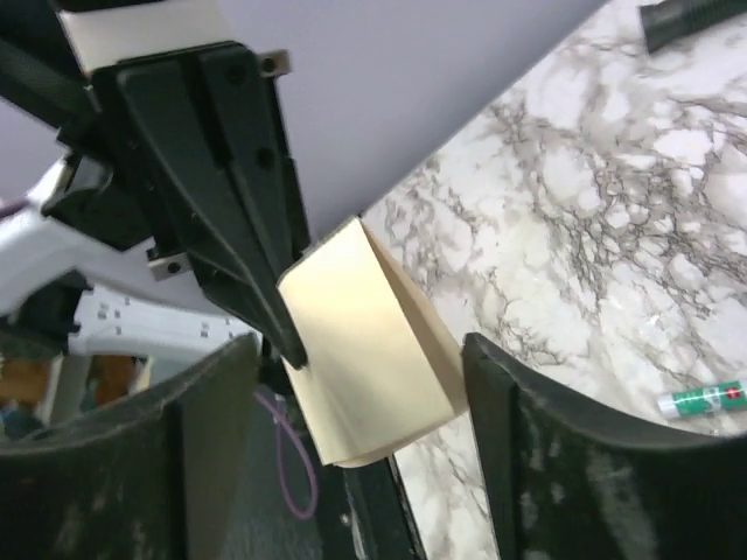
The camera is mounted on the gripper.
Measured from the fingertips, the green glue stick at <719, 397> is 0.36 m away.
